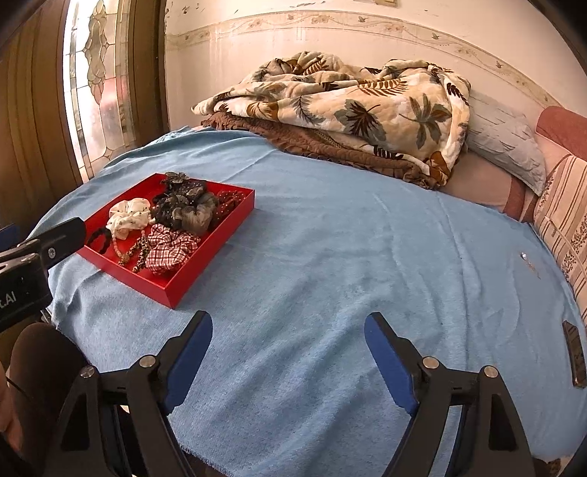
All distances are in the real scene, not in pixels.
> Pixel (205, 95) is how far from pixel (307, 68)?
~59.5 centimetres
> Can you tell me which is farther away, pixel (265, 237) or pixel (211, 69)?
Pixel (211, 69), it's more distant.
> Pixel (205, 95) — depth?
Its depth is about 100.2 centimetres.
> Let me know the depth of pixel (319, 70).
Roughly 71.1 centimetres from the viewpoint.
